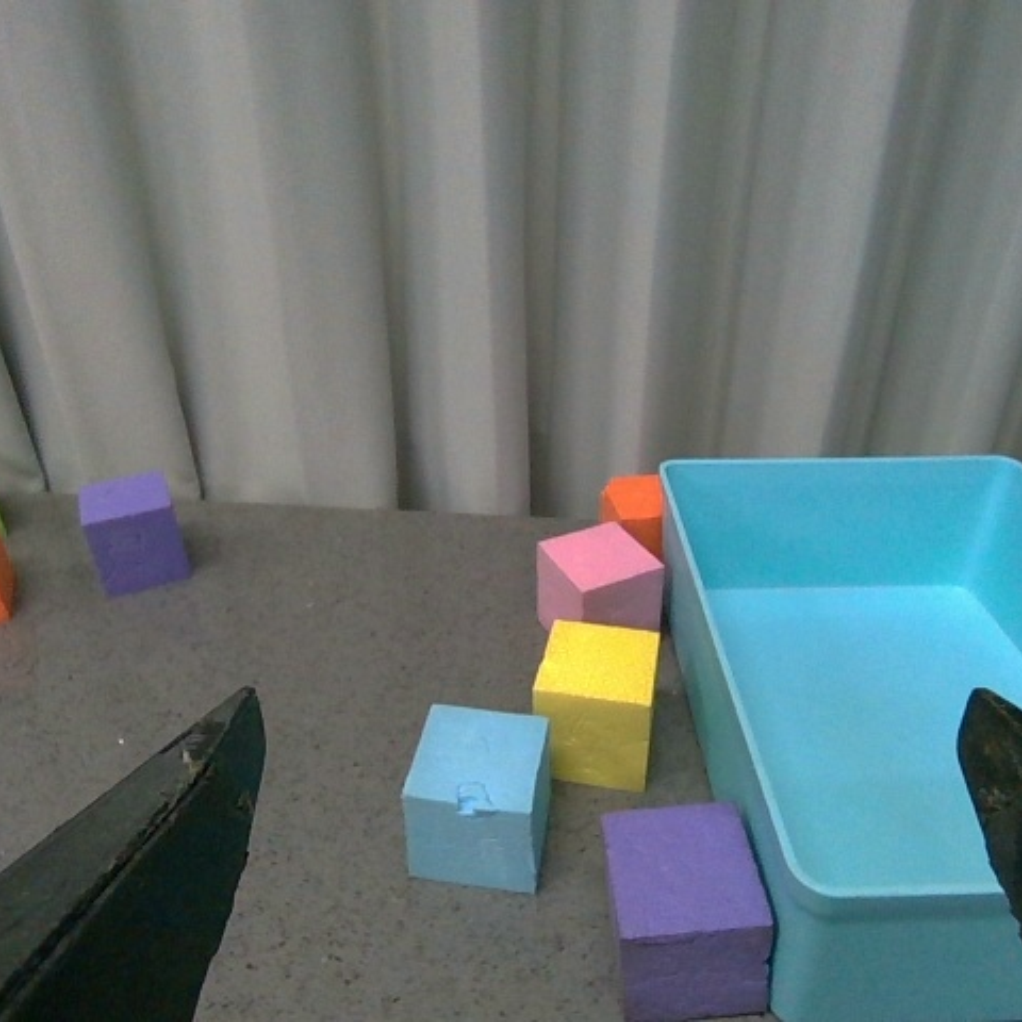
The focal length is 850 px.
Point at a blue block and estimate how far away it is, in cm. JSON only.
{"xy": [477, 782], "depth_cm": 38.3}
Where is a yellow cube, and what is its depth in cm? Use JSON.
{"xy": [597, 671], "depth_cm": 43.5}
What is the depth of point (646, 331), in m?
0.626
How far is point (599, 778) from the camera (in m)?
0.448
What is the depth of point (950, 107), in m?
0.573
